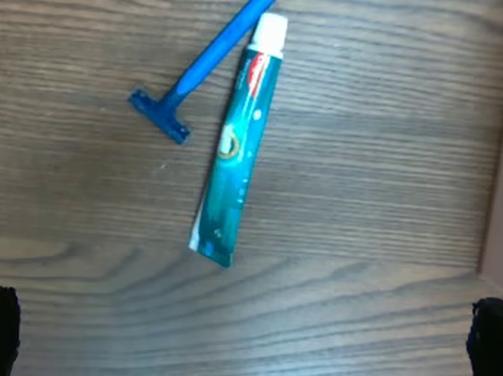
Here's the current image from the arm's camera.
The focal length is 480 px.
To be placed on the blue razor near 158,110, does the toothpaste tube near 213,239 have to go down or up in the frame?
Answer: Up
gripper close to the toothpaste tube near 213,239: should it move right or left to back off?
Answer: Right
Which sideways direction, as seen in the image, moves the gripper away from the blue razor near 158,110?
Answer: Right
